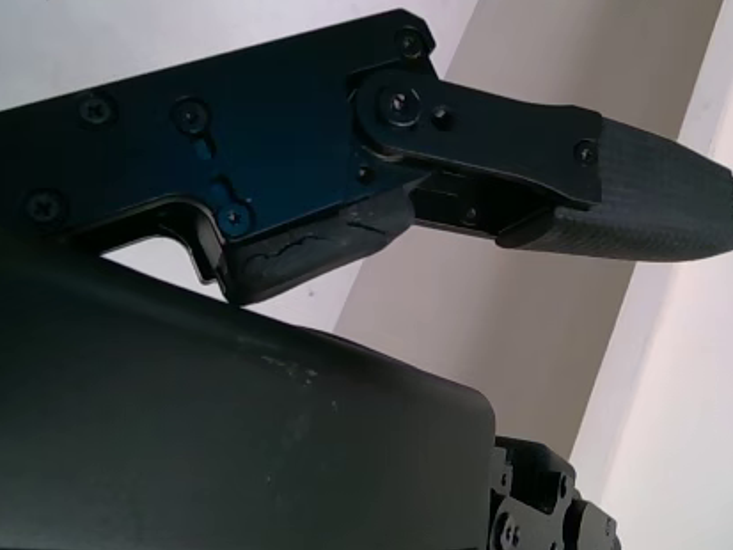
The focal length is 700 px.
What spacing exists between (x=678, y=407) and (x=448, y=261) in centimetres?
24.5

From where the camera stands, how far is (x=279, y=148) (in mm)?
79

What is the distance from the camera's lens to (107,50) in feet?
1.151

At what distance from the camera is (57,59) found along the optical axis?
328 millimetres

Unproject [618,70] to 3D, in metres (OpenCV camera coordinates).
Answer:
(0.253, -0.206, 0.665)

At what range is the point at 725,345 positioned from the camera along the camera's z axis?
591mm

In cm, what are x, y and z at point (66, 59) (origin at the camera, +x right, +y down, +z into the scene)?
(-13.8, -10.0, 33.2)

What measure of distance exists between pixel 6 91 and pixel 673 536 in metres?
0.586

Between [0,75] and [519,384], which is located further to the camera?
[519,384]

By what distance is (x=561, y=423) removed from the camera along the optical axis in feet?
2.009

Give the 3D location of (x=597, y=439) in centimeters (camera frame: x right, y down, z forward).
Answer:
(18.4, 13.1, 55.0)

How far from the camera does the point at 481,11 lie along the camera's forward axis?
0.730 m

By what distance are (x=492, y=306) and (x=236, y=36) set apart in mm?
339

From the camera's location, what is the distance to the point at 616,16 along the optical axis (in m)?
0.672

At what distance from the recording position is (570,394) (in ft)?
2.004

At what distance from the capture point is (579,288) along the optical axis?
61.6 centimetres

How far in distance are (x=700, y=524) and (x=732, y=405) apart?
0.343ft

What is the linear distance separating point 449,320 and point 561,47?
0.305 m

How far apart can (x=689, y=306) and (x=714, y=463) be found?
0.137m
